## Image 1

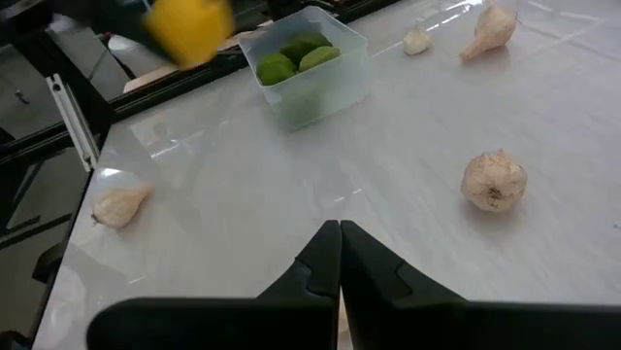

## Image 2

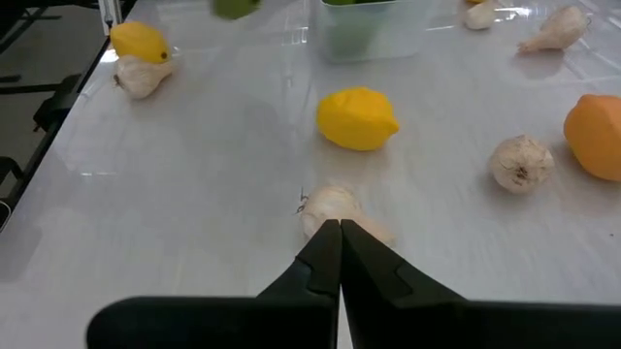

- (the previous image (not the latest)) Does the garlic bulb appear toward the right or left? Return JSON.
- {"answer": "right"}
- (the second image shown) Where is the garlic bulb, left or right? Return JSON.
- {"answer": "left"}
